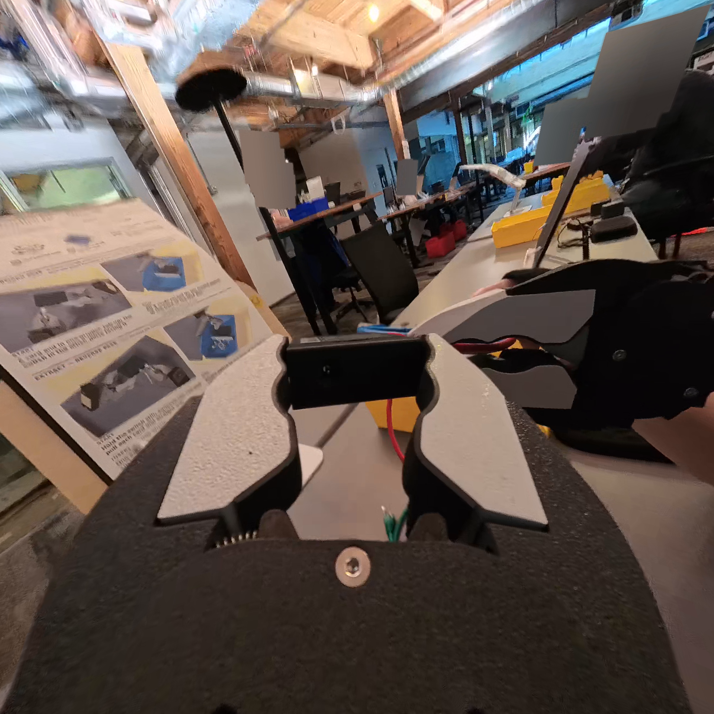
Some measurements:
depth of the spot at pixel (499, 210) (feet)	8
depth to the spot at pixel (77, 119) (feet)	10
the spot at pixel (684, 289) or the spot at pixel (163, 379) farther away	spot at pixel (163, 379)
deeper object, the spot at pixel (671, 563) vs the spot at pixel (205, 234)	spot at pixel (205, 234)
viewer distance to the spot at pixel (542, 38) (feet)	15
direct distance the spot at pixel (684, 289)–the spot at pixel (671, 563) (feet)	1
